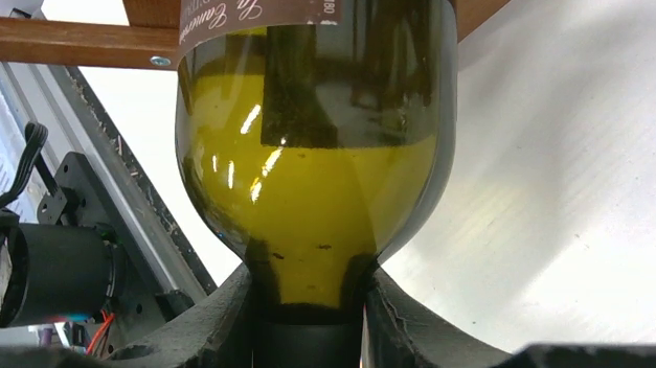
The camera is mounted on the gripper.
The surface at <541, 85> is 0.0 centimeters above the table.
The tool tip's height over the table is 6.3 centimeters.
